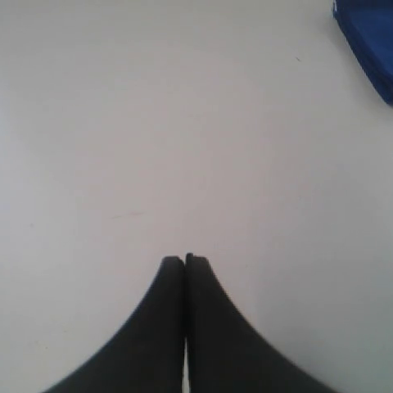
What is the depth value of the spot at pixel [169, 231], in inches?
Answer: 10.3 inches
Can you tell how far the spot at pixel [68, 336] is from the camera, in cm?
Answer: 22.0 centimeters
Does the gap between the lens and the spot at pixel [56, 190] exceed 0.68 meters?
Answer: no
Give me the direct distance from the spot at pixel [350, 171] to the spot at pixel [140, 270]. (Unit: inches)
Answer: 6.3 inches
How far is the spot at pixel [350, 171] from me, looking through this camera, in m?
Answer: 0.288 meters
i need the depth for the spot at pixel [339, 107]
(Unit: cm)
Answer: 33.6 centimeters
